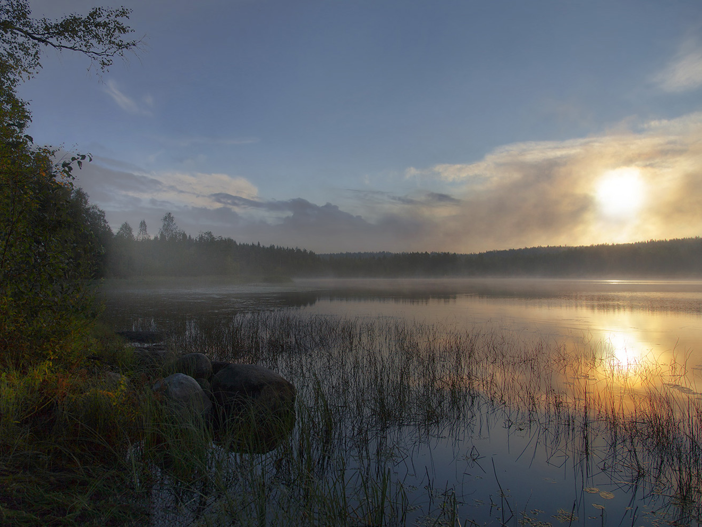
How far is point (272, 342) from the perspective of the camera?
12.5m

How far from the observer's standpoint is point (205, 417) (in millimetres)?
5898

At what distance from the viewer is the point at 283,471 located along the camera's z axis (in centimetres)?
462

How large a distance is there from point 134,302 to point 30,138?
84.4 feet

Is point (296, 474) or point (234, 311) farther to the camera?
point (234, 311)

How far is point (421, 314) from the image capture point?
21.0 m

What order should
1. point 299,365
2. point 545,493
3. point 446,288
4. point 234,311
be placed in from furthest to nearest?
point 446,288, point 234,311, point 299,365, point 545,493

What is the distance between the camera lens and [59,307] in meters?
5.55

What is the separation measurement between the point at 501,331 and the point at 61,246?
1463 cm

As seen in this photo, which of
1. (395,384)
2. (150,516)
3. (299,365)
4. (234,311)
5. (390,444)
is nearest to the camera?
(150,516)

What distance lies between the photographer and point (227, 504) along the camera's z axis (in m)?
3.57

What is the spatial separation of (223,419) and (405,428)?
304cm

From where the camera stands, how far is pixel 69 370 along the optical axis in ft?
18.7

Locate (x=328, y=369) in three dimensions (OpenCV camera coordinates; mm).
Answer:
(-589, 2740, 9578)

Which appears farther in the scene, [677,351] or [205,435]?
[677,351]

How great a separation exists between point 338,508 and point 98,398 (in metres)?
3.36

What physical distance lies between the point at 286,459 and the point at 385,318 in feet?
48.4

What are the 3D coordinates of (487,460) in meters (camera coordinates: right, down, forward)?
(1.88, 2.71, 5.16)

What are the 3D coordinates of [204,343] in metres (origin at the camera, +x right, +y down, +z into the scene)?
(-4.89, 2.66, 12.35)

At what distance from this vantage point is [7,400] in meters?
4.13

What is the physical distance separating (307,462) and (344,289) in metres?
47.9

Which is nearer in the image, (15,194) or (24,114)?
(15,194)

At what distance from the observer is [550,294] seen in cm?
3668
